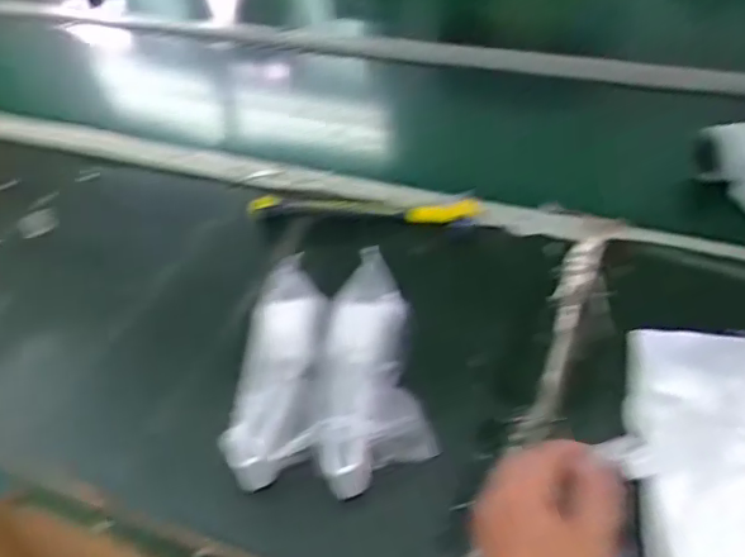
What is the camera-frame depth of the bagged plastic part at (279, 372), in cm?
57.8
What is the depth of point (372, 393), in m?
0.548
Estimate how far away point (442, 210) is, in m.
0.744
